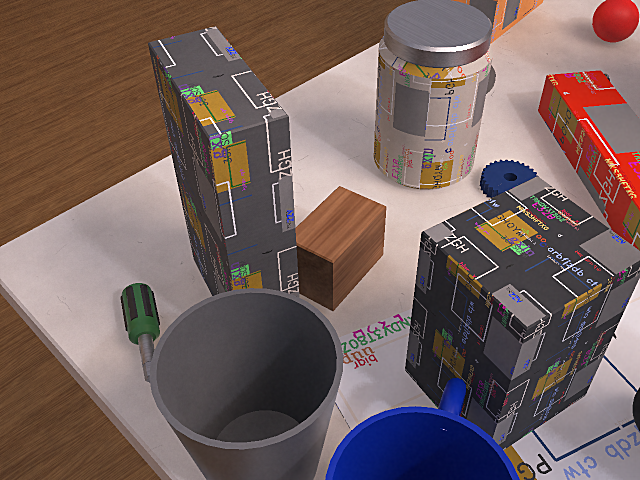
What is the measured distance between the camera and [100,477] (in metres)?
1.323

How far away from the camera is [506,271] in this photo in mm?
311

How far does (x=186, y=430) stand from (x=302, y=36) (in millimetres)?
2397

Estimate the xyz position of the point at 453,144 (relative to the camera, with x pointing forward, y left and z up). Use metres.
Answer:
(0.498, -0.097, 0.069)

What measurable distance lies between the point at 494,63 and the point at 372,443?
45.9 centimetres

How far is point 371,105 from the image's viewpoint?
0.616 meters

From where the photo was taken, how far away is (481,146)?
571mm

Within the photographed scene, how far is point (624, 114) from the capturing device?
0.533 metres

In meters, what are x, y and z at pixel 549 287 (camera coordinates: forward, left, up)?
(0.304, -0.101, -0.021)

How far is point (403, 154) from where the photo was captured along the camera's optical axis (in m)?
0.509

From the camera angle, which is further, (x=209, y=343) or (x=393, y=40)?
(x=393, y=40)

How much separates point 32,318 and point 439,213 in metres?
0.293

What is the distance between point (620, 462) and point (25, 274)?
393 mm

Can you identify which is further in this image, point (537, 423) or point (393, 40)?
point (393, 40)

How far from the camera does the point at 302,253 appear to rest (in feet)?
1.403

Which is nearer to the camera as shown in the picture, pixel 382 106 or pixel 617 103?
pixel 382 106

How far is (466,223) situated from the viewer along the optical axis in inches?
13.14
